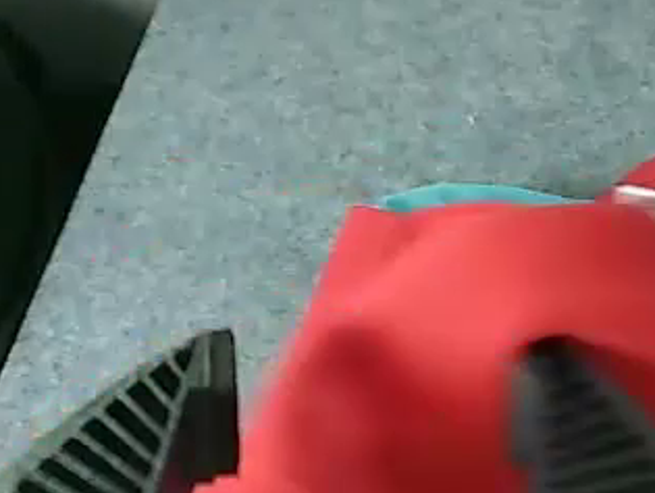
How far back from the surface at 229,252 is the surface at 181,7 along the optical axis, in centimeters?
8.4 centimeters
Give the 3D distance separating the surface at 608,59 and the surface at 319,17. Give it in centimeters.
15.0 centimeters
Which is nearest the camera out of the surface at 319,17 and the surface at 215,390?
the surface at 215,390
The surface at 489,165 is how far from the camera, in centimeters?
40.2 centimeters
